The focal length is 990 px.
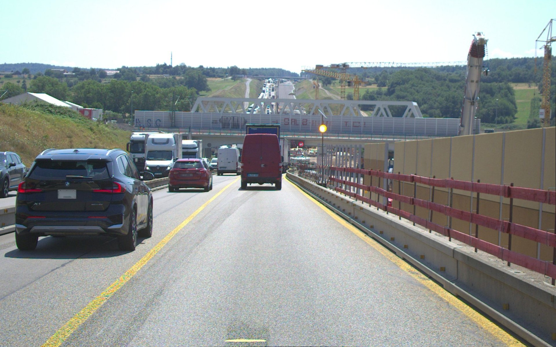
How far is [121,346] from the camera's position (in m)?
7.94

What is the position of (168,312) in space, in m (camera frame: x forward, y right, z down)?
(9.69, -1.05, 1.38)

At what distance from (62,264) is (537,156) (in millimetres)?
21016

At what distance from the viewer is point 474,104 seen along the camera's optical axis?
68564 millimetres

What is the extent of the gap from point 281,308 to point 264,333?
1300 millimetres

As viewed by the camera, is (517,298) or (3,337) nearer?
(3,337)

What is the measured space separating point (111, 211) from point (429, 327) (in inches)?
263

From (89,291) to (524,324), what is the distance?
16.1 feet

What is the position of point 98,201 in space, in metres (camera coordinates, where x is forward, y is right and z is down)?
(14.39, -2.57, 0.45)

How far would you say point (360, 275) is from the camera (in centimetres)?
1303

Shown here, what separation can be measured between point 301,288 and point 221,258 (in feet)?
11.7

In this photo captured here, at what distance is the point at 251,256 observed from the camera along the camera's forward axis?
50.1 ft

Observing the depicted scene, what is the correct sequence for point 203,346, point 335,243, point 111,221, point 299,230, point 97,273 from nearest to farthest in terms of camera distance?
point 203,346 < point 97,273 < point 111,221 < point 335,243 < point 299,230

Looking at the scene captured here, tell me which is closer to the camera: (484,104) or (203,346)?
(203,346)

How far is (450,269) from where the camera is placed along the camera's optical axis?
1175 cm

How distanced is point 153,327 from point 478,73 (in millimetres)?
60975

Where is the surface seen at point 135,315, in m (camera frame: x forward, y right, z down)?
(9.50, -1.35, 1.39)

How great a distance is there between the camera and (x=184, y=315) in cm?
949

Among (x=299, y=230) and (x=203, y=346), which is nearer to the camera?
(x=203, y=346)

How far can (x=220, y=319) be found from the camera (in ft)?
30.4

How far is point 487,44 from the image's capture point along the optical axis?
217ft

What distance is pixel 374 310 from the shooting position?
998 cm

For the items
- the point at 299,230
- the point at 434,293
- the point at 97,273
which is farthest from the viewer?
the point at 299,230
